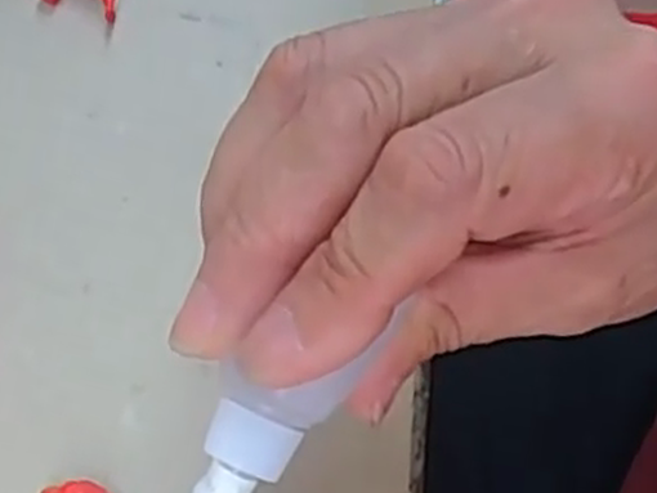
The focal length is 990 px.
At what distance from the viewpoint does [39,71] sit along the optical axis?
323mm

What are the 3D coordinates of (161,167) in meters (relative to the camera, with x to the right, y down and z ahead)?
(-0.052, -0.024, 0.308)

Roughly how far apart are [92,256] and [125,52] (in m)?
0.075

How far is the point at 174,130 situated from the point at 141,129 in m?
0.011

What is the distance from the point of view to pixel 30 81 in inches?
12.63

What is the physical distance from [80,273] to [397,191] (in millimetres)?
161

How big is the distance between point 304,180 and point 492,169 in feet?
0.103

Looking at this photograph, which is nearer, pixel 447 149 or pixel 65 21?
pixel 447 149

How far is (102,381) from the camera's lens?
0.922 feet

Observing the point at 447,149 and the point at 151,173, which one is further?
the point at 151,173

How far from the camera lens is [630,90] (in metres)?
0.165

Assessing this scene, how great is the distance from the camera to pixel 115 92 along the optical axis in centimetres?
32.1

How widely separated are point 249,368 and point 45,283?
0.459 feet

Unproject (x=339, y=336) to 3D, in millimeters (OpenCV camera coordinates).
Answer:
(2, 15, 165)

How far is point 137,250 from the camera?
0.297m

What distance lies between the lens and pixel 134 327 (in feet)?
0.945

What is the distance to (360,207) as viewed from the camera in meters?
0.162

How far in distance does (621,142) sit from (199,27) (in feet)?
0.659

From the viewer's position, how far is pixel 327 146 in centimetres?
16.5

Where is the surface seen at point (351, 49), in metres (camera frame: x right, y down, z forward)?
(0.004, -0.036, 0.182)
